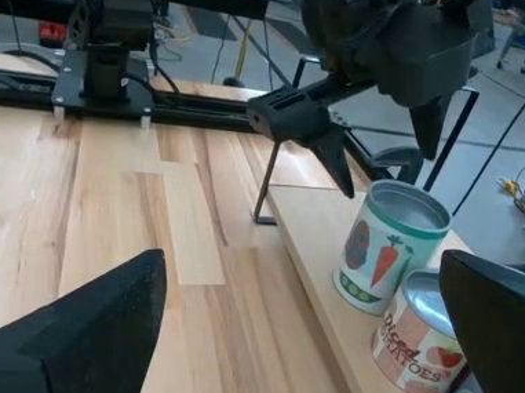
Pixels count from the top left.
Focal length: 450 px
A ruler laid along the can at pixel (401,222) would read about 9.9cm.
Measured across, the can at pixel (401,222) comes to 5.5cm.
The can at pixel (401,222) lies at roughly 29.6cm from the camera.
